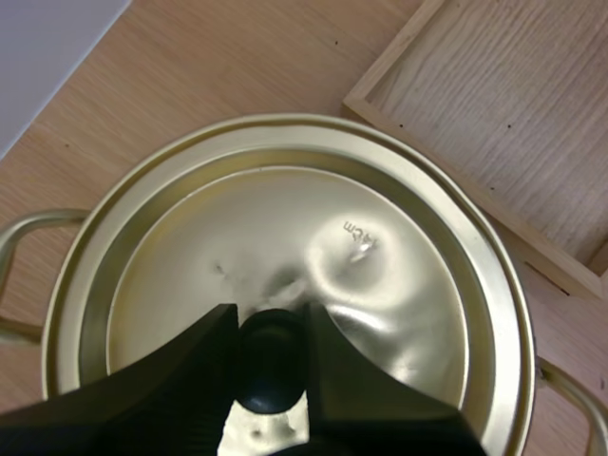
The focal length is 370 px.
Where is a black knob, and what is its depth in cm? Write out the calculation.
Position in the image: (271, 365)
Edge pixels: (271, 309), (271, 414)
Size in the image = 414 − 309 = 105 px
Actual size ≈ 3.3 cm
Depth = focal length × actual size / size in the image = 370 × 3.3 / 105 = 11.6 cm
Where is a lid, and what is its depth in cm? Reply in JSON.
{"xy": [380, 286], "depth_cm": 13.5}
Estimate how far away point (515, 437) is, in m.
0.123
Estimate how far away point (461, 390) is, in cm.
13.2
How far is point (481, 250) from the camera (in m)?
0.126
